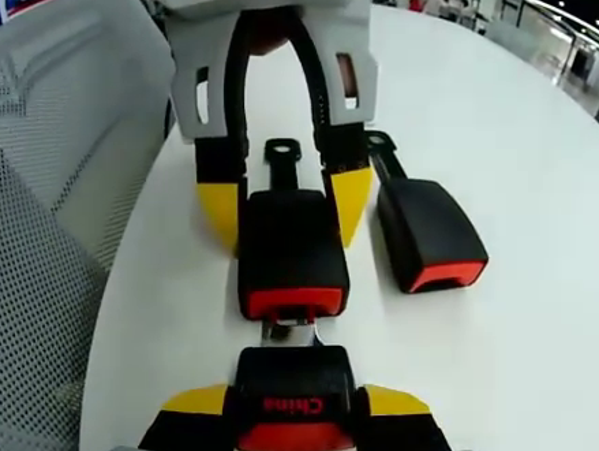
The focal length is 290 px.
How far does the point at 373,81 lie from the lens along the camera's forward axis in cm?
12.9

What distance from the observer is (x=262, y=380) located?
0.337 feet

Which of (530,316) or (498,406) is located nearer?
(498,406)

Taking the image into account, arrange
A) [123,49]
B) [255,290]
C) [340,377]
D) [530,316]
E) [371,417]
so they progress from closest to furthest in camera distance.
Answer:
[371,417] → [340,377] → [255,290] → [530,316] → [123,49]

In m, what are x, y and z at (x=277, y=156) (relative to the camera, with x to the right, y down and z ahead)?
(-0.017, -0.054, 0.223)

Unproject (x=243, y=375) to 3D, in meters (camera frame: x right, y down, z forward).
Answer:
(-0.022, 0.061, 0.105)

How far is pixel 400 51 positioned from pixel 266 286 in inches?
22.89

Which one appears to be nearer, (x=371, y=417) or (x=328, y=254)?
(x=371, y=417)

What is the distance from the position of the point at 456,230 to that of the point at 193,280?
0.16 m

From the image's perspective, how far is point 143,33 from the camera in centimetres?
25.3

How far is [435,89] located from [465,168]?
7.89 inches

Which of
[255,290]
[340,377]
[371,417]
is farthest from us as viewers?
[255,290]

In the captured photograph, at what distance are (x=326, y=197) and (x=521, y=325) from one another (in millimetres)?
158

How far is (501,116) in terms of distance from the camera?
34.3 centimetres

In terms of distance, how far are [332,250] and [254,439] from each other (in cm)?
9.4

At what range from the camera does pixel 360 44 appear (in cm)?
11.9

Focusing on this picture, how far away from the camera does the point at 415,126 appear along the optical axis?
283 mm

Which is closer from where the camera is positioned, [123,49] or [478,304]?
[478,304]

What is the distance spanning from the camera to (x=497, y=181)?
236mm

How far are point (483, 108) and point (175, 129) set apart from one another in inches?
16.59

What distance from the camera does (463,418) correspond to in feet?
0.36

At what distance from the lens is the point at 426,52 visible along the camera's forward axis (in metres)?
0.52

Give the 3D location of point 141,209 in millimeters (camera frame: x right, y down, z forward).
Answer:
(-119, -14, 195)
